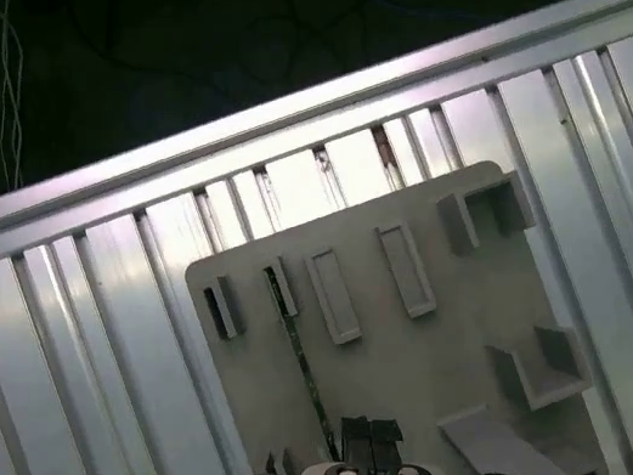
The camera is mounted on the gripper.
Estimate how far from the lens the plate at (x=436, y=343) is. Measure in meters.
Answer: Estimated at 0.291 meters.
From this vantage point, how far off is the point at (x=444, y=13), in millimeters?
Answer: I'd say 1170 millimeters.
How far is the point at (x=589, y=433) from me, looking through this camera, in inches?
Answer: 11.3 inches, roughly.
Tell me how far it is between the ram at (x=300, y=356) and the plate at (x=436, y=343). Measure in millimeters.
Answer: Straight line: 84 millimeters.
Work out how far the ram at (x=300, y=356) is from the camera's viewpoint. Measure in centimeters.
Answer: The ram at (x=300, y=356) sits about 29.1 centimeters away.
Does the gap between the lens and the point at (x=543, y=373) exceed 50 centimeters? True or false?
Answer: false
